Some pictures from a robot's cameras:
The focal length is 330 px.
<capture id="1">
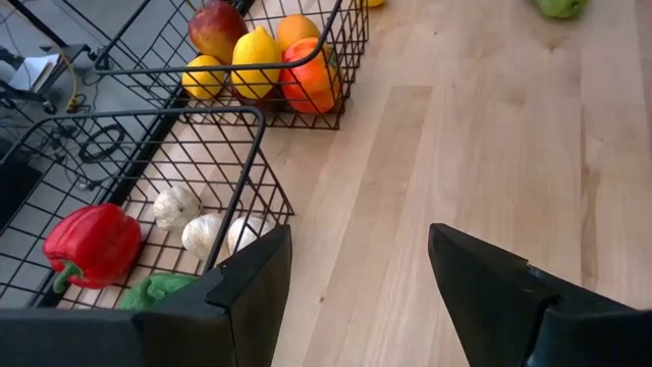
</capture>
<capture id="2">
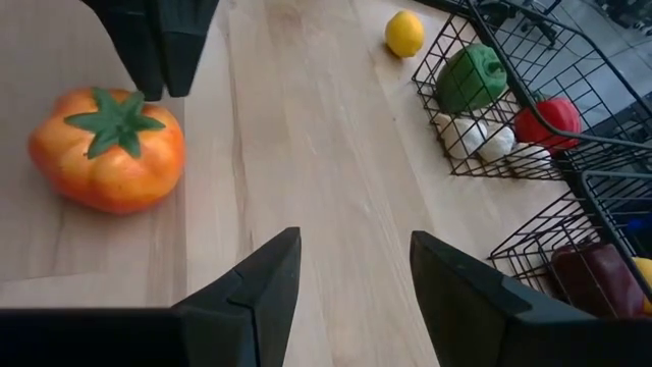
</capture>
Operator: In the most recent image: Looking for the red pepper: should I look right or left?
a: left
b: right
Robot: b
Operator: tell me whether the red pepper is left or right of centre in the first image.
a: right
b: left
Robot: b
